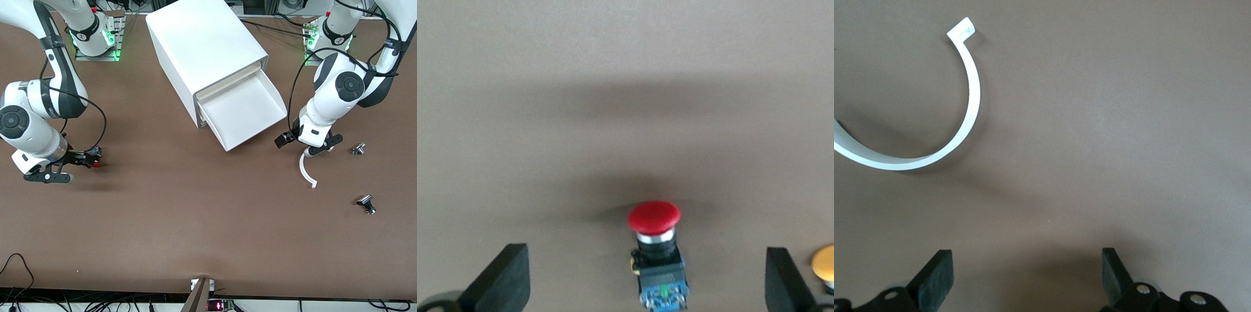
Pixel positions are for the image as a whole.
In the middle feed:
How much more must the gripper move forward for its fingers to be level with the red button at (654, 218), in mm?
approximately 123 mm

